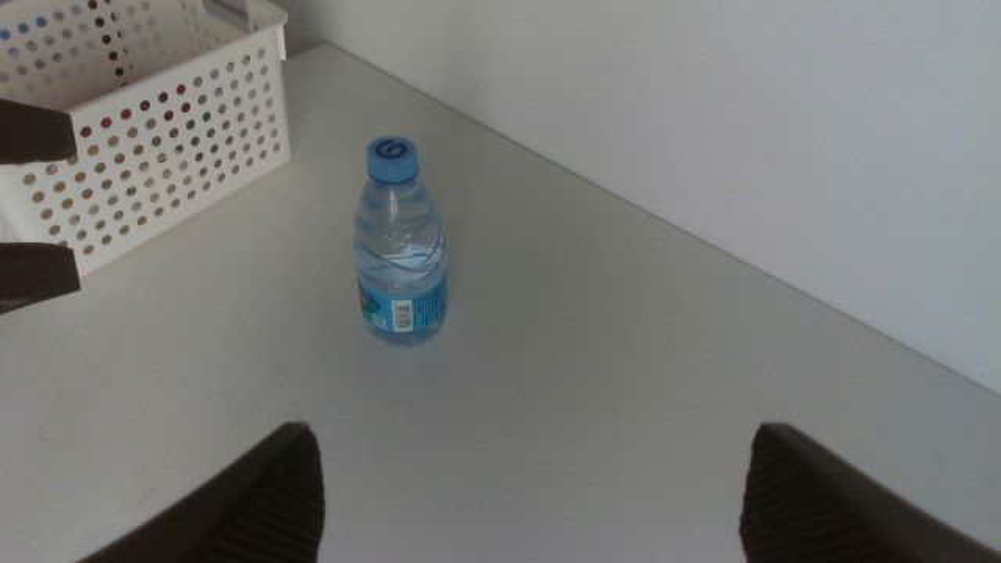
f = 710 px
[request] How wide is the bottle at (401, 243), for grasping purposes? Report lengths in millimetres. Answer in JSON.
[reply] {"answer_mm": 62}
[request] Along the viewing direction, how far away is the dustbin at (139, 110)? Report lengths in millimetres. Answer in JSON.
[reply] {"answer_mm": 513}
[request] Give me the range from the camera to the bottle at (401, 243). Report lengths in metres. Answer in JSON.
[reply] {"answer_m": 0.463}
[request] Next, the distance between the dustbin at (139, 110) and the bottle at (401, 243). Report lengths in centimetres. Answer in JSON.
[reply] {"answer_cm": 22.4}
